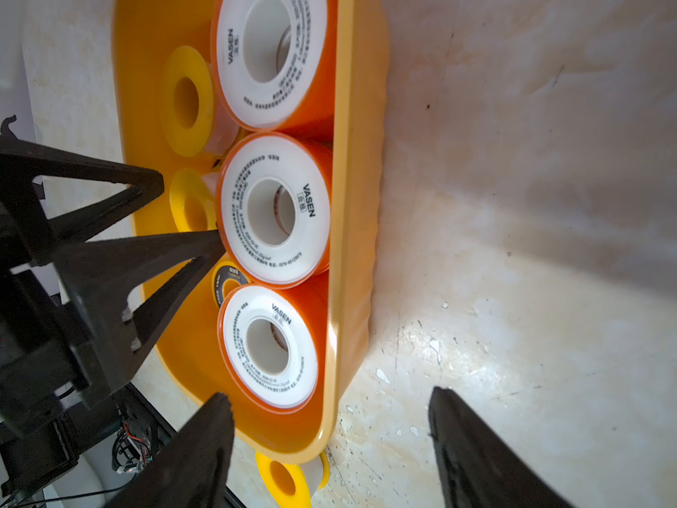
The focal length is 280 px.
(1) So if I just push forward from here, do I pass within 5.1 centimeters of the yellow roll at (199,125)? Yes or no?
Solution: No
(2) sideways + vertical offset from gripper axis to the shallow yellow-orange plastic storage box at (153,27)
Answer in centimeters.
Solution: The gripper should go 11.1 centimeters to the left and 12.2 centimeters up.
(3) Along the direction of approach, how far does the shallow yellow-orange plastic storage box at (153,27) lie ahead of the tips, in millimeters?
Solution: 147 millimeters or so.
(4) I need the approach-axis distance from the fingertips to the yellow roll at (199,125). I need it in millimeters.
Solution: Looks like 122 millimeters.
